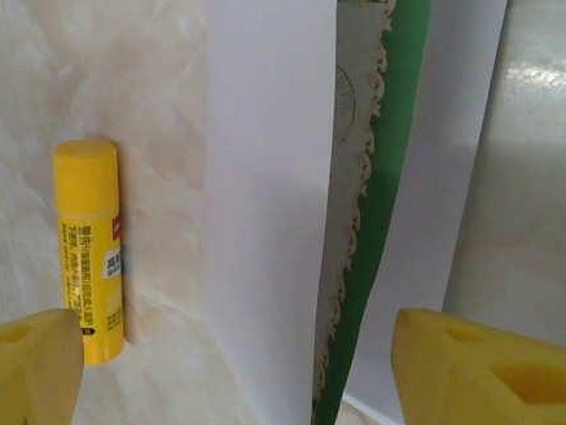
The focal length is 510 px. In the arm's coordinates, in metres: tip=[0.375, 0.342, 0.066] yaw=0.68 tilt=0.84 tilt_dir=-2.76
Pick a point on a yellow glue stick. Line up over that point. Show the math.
Yellow glue stick: at (86, 165)
Spot straight below the gripper: (324, 285)
Error right in the picture ≈ -0.118 m
Error up in the picture ≈ 0.002 m
Picture right, in the arm's axes = (cos(yaw), sin(yaw)) = (cos(0.68), sin(0.68)) = (0.778, 0.629)
Picture up, in the arm's axes = (-sin(yaw), cos(yaw)) = (-0.629, 0.778)
Move = error right × picture right + error up × picture up = -0.118 × (0.778, 0.629) + 0.002 × (-0.629, 0.778) = (-0.093, -0.073) m
Goal = tip + move = (0.375, 0.342) + (-0.093, -0.073) = (0.282, 0.269) m
Length of the move = √((-0.093)² + (-0.073)²) = 0.118 m
Lined up before the move (within 0.02 m)? 0.118 ≥ 0.02, so no
